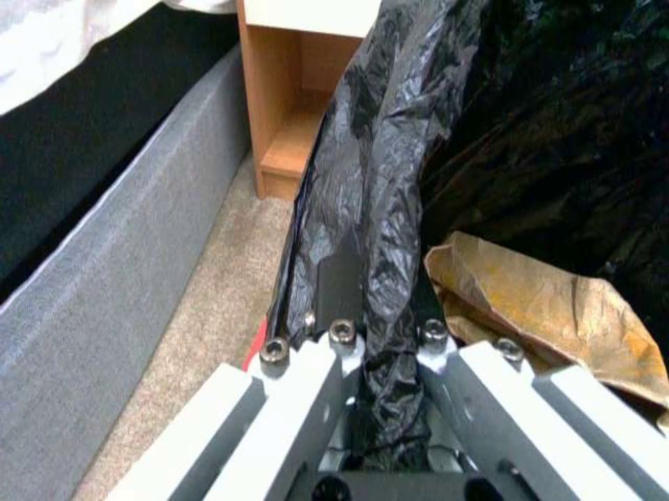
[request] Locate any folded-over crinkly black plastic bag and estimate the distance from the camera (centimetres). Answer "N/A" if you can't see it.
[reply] (375, 209), 10 cm
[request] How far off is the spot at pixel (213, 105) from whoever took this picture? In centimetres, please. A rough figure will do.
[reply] 63 cm
